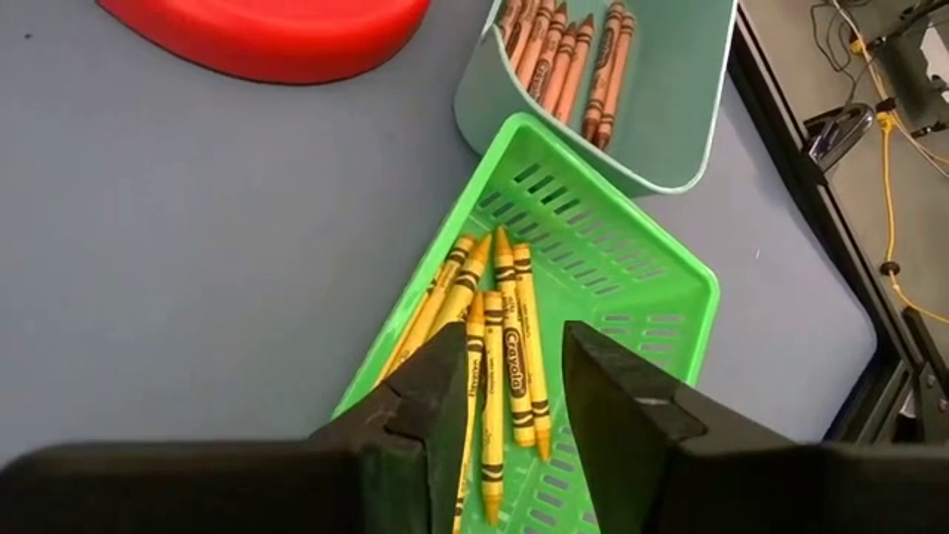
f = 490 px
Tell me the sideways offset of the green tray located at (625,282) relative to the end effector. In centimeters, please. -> Something like 5.6 cm right.
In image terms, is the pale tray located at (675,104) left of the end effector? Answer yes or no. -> no
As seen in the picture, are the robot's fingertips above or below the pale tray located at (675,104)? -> The robot's fingertips appear below the pale tray located at (675,104) in the picture.
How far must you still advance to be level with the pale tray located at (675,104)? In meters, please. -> 0.145 m from the fingertips.
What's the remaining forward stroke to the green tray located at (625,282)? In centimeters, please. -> Approx. 10.1 cm.
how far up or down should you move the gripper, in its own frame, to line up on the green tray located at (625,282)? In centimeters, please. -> Move 2.5 cm down.
